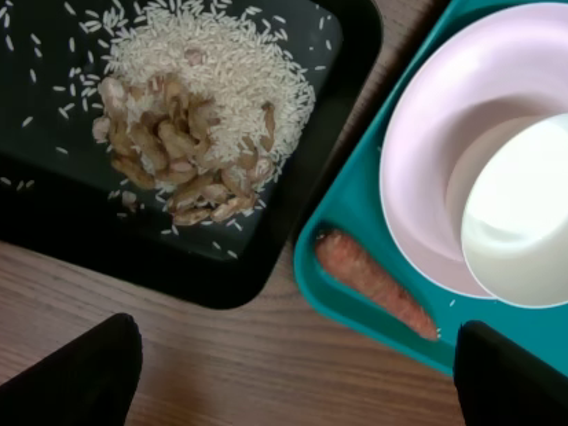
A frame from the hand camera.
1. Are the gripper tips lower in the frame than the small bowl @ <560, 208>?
yes
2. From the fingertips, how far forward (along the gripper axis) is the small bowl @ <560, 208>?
18.7 centimetres
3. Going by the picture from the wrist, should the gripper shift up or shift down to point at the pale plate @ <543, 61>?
up
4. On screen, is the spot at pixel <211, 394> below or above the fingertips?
below
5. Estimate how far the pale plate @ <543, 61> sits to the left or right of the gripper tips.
right 14.8 centimetres
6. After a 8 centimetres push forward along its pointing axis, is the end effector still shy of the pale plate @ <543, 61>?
yes
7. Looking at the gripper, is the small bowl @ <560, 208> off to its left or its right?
right
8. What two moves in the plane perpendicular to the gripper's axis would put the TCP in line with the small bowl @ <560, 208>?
right 17.4 centimetres, then down 7.4 centimetres
